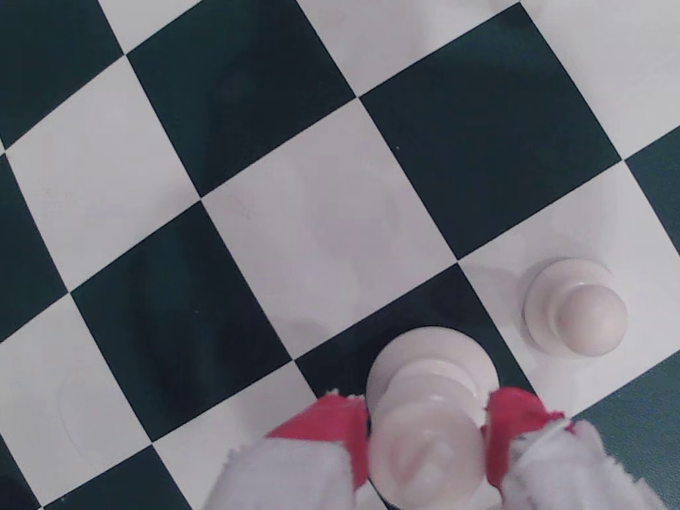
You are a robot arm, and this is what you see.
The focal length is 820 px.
camera-to-point (674, 25) distance = 145 mm.
depth excess of point (149, 36) over the cream pawn at (577, 309) = 42 mm.
depth of point (53, 165) = 168 mm.
range to point (180, 57) = 163 mm.
spatial distance point (180, 57) to the cream pawn at (577, 309) = 95 mm.
